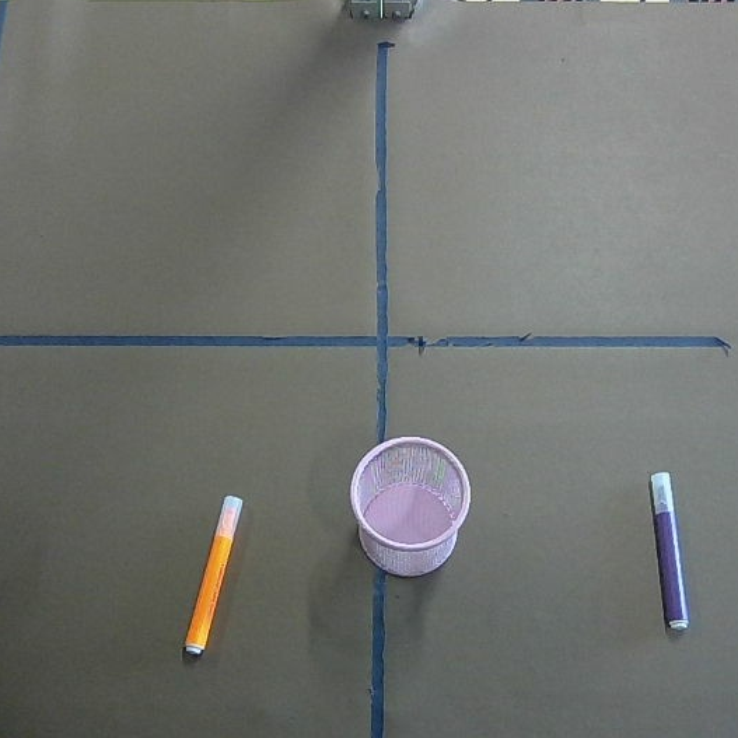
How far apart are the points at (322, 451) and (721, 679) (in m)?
0.383
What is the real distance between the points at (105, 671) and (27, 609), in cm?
8.7
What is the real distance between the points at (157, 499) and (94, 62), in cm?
48.8
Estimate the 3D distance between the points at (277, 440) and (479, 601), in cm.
22.5
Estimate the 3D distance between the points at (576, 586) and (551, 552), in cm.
3.5
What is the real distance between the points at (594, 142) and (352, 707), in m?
0.600
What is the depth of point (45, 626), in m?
0.800
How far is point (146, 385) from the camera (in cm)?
88.2
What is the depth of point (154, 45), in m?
1.020
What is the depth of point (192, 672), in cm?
79.2
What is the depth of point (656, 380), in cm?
88.8
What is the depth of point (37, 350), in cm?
89.2
